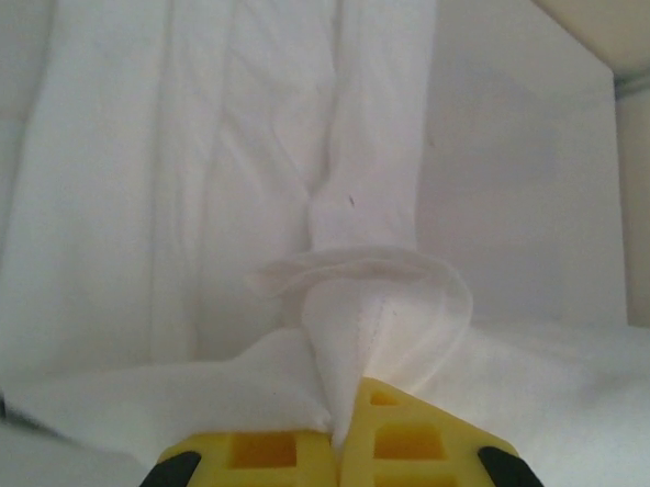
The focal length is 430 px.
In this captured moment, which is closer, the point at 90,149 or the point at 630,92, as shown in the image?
the point at 90,149

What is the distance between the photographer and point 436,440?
68 millimetres

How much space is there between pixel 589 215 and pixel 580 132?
107mm

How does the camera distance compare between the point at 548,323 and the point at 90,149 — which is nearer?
the point at 90,149

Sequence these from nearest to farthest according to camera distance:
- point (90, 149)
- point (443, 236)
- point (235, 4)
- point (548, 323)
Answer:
point (90, 149) < point (235, 4) < point (443, 236) < point (548, 323)

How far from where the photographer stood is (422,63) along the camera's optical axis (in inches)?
14.31

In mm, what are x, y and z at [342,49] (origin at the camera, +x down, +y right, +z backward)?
(-140, 12, -311)

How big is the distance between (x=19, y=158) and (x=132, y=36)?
86mm

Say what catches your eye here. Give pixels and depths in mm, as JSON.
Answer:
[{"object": "t-shirt", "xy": [257, 145], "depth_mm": 264}]

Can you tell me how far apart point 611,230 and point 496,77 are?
28.9 cm

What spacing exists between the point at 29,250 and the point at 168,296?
0.211ft

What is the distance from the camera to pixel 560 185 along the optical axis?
49.1 cm

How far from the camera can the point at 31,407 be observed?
0.182m

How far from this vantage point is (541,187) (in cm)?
46.5

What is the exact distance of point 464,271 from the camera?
1.216 feet

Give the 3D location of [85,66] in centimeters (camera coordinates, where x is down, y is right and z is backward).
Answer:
(-8.7, -11.7, -21.1)

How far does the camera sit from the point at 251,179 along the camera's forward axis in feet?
0.849

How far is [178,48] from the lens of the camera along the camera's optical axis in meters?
0.240
